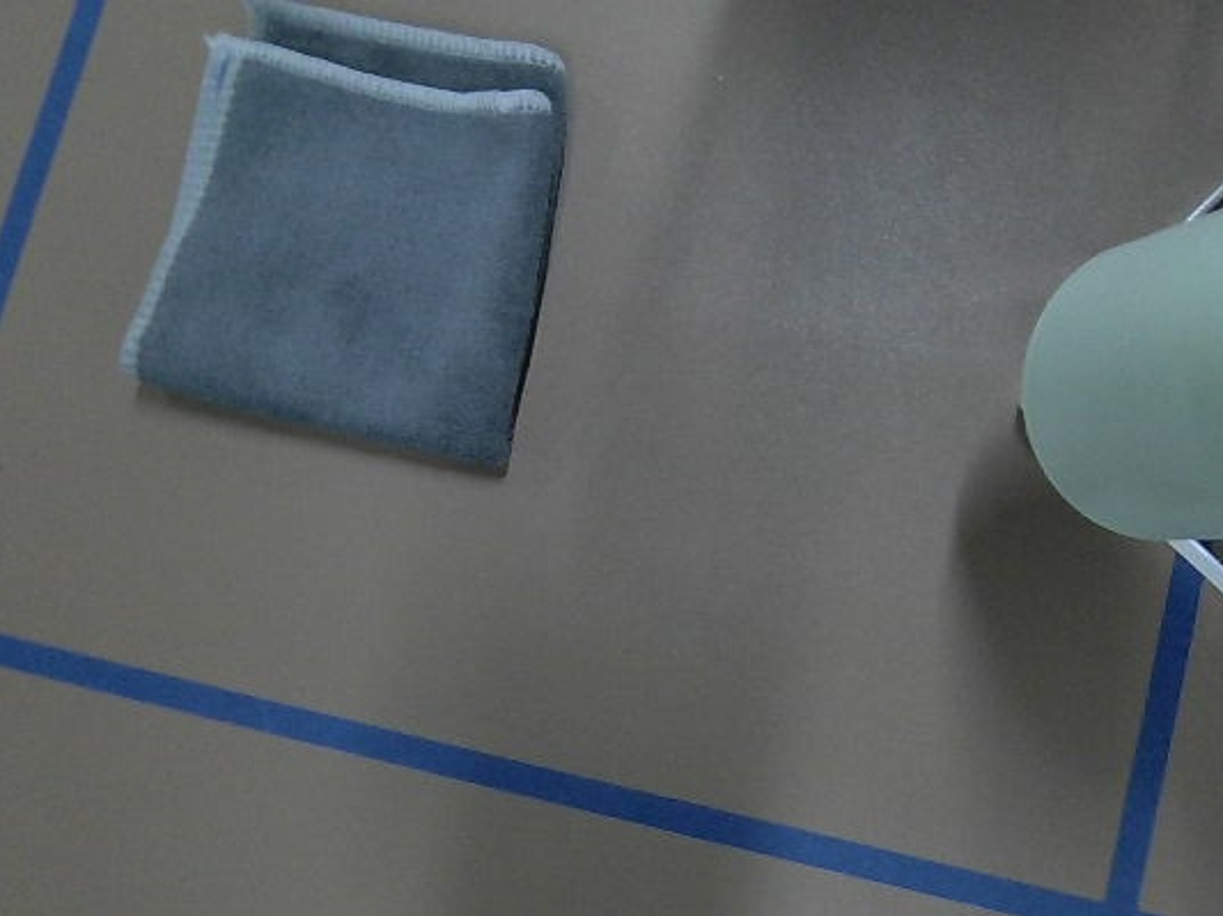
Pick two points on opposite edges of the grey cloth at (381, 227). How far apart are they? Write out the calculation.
Physical size ≈ 12.4 cm
Endpoints: (183, 181), (545, 265)
Size in pixels = √((545 - 183)² + (265 - 181)²) = 372 px
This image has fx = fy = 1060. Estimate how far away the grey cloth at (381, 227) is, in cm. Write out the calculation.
Distance from the camera = focal length × physical size / size in pixels = 1060 × 12.4 / 372 = 35.3 cm
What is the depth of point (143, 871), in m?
0.33
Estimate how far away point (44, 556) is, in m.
0.34
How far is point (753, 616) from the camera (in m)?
0.33
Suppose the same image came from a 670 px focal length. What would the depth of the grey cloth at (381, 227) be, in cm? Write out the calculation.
Distance from the camera = focal length × physical size / size in pixels = 670 × 12.4 / 372 = 22.3 cm
